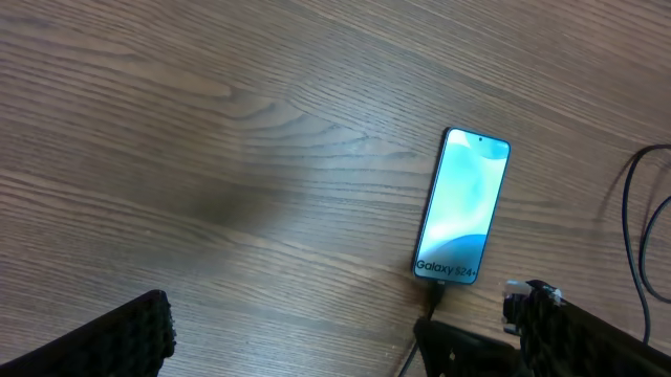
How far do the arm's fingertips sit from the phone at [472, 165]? About 0.292 m.
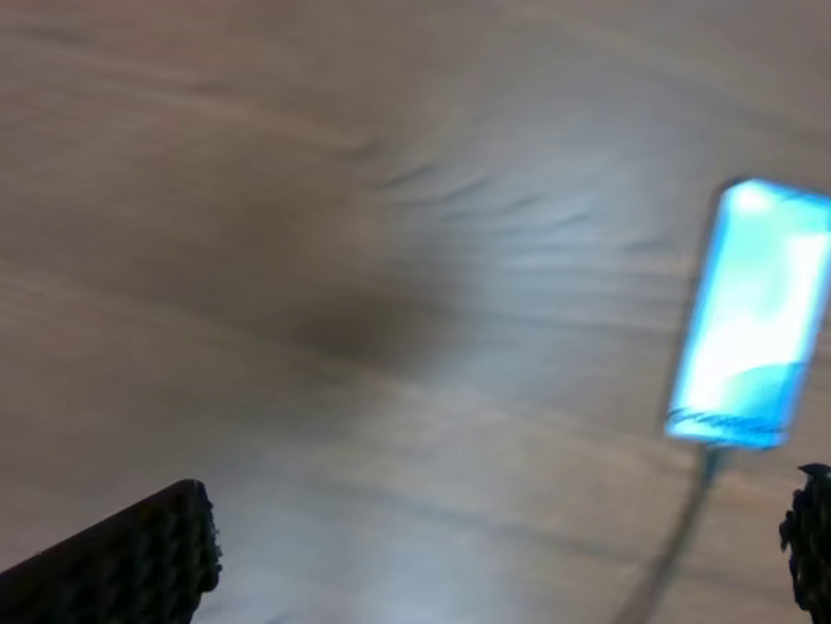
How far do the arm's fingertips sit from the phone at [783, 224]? About 0.304 m.
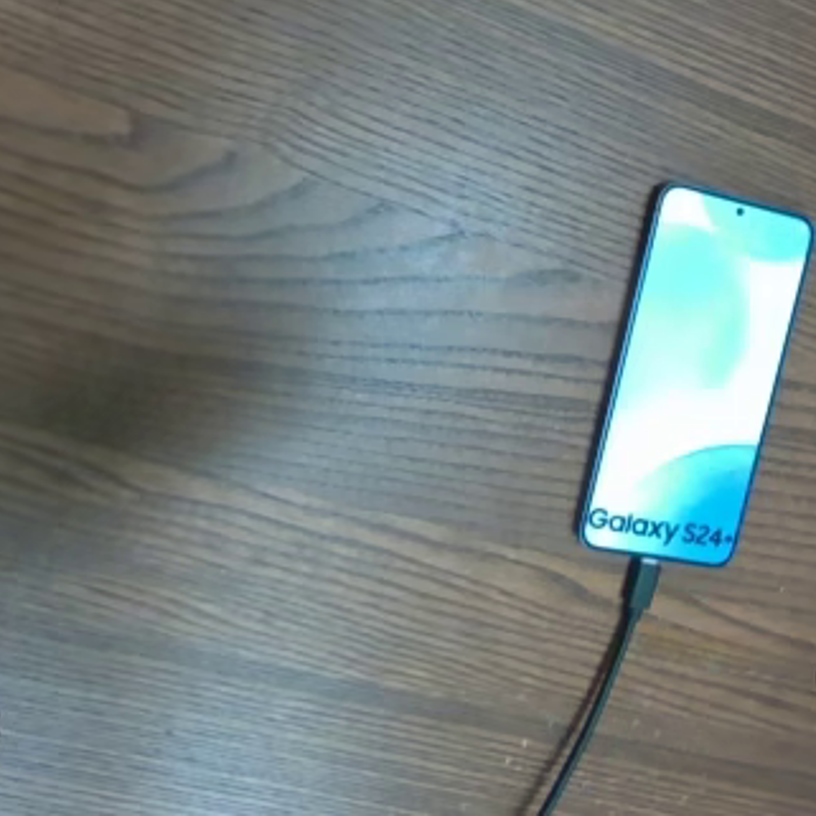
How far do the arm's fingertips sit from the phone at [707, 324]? About 0.288 m.
